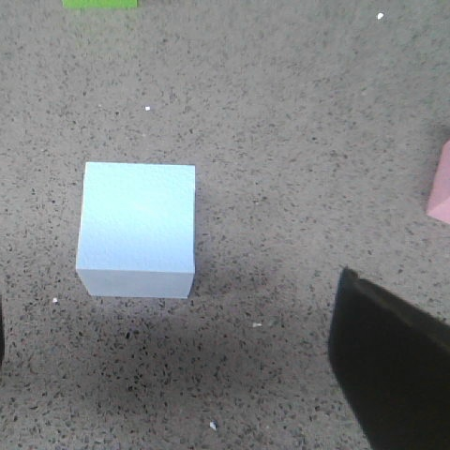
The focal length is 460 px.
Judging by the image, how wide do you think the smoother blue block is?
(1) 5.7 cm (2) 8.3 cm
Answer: 1
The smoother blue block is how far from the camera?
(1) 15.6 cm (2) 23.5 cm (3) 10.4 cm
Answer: 2
